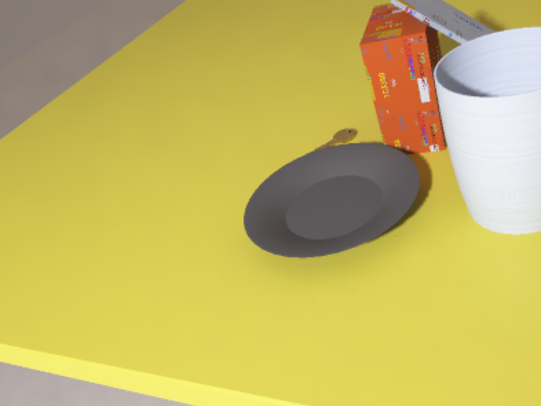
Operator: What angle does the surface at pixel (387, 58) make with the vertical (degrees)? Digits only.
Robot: 0
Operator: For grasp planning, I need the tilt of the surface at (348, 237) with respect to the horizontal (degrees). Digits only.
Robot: 21
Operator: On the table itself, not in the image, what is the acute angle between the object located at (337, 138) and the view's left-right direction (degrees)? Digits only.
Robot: 15
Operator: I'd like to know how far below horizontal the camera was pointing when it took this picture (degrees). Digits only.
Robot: 33
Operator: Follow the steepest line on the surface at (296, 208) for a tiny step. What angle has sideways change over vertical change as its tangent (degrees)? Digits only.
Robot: 89
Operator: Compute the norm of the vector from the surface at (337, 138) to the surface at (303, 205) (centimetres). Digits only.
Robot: 10.4
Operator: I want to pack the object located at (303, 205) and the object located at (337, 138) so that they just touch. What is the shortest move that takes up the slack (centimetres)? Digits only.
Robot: 2.2
